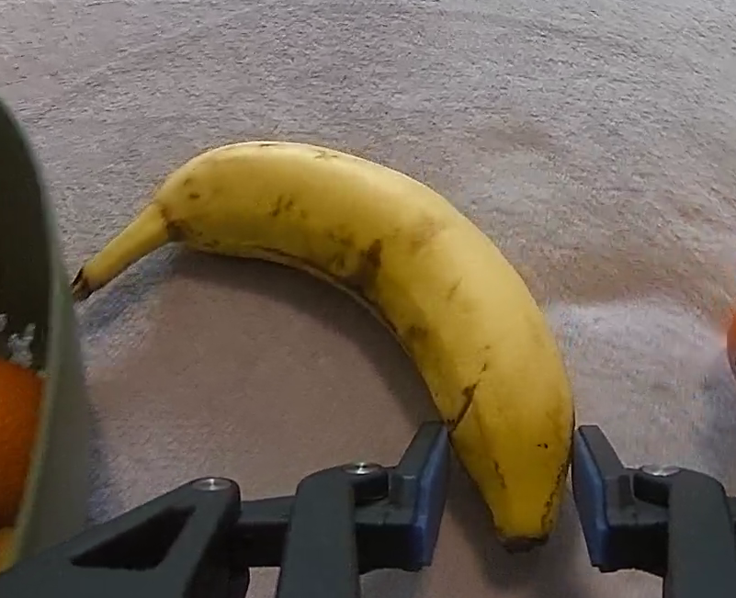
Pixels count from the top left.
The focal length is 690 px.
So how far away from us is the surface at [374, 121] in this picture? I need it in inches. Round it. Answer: 10 in
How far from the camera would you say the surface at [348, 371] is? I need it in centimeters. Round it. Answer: 19 cm
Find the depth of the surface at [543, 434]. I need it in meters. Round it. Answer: 0.15 m
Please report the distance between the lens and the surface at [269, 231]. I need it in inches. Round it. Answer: 8 in
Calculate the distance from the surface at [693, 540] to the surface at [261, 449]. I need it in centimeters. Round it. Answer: 13 cm
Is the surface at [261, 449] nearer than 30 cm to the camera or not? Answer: yes
